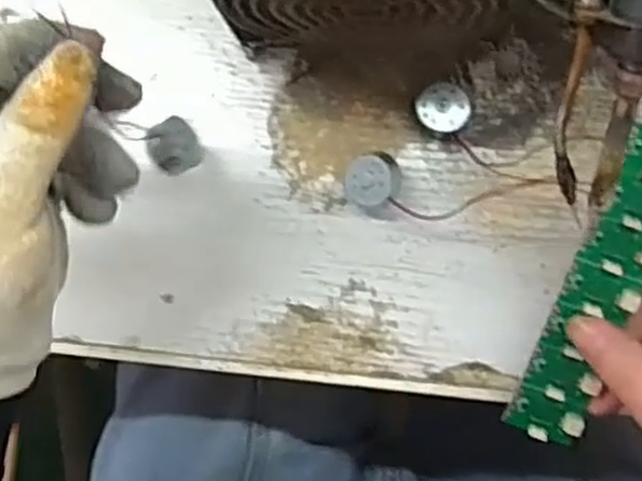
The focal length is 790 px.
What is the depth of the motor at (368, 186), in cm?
35.5
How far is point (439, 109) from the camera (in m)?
0.35
